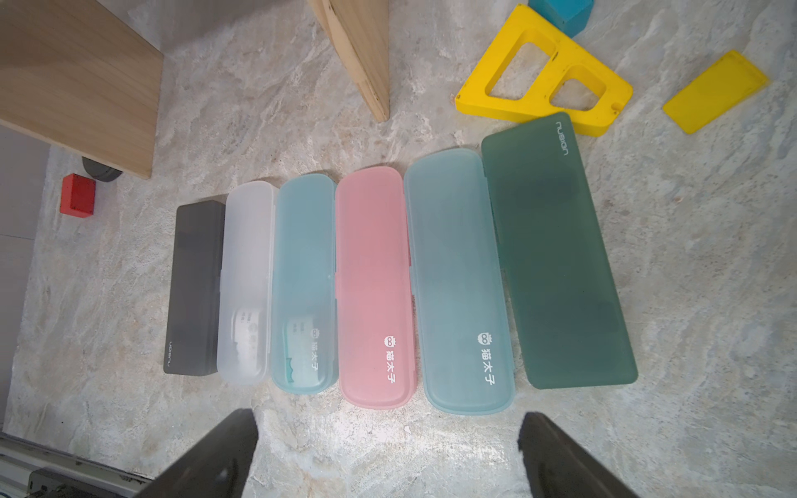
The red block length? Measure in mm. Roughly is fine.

65 mm

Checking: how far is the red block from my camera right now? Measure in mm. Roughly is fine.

457 mm

